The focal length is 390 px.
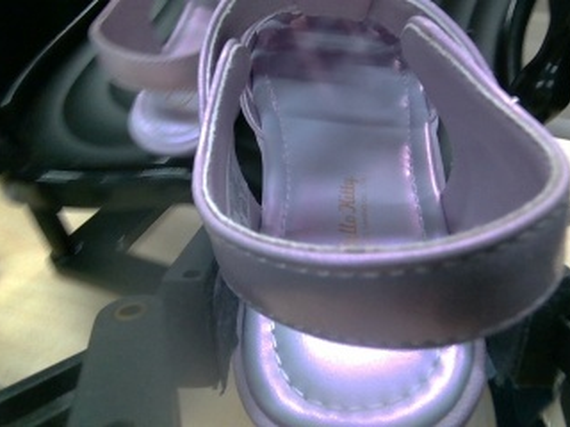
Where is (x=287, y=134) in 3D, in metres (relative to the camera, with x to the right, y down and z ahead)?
(0.001, -0.030, 0.145)

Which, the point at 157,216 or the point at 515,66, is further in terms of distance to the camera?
the point at 157,216

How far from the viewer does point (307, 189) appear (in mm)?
130

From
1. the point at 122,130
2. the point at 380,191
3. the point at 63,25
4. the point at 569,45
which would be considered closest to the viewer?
the point at 380,191

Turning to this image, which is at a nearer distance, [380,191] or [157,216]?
[380,191]

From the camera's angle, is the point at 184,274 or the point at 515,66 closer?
the point at 184,274

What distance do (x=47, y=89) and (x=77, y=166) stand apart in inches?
3.08

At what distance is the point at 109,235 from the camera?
294 mm

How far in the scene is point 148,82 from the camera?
15.6 cm

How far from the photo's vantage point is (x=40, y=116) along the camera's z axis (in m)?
0.23

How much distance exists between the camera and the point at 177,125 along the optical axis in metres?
0.19

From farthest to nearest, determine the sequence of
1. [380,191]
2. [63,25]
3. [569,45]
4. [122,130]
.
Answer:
[63,25], [122,130], [569,45], [380,191]

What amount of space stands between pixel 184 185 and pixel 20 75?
13.6cm

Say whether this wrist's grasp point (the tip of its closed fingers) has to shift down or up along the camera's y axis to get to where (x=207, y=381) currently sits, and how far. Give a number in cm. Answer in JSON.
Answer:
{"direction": "down", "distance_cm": 2.6}

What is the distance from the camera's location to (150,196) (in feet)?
0.62

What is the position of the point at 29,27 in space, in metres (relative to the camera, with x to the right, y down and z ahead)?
(-0.148, -0.108, 0.236)

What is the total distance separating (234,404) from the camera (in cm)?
21.4

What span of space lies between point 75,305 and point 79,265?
0.086 ft

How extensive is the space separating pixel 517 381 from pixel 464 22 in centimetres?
19.8

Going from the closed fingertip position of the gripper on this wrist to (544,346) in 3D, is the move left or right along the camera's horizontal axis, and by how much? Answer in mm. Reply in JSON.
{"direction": "right", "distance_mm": 31}

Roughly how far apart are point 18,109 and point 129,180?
98mm

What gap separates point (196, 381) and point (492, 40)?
211 millimetres

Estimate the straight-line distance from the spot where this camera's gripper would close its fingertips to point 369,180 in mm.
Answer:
27

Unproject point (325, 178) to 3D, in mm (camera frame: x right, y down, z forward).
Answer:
(14, -12, 132)

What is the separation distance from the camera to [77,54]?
252 millimetres

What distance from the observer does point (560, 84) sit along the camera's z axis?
0.17 m

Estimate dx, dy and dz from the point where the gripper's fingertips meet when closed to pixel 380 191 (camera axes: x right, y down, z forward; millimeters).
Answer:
(14, -14, 13)
